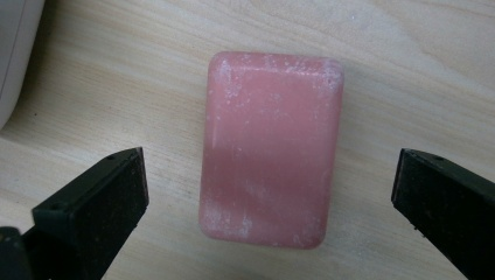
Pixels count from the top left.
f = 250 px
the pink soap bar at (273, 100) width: 5.0 centimeters
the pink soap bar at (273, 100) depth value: 9.5 centimeters
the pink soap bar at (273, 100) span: 7.4 centimeters
